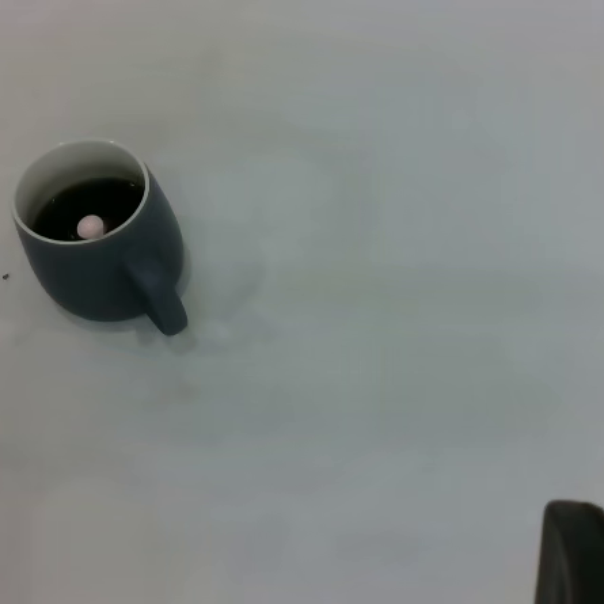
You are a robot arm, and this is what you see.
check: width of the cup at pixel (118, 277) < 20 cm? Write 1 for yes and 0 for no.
1
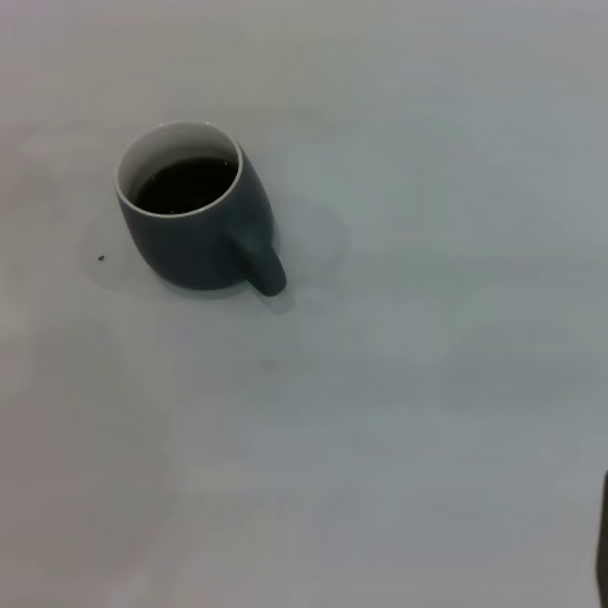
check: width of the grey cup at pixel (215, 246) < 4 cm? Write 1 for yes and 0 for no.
0
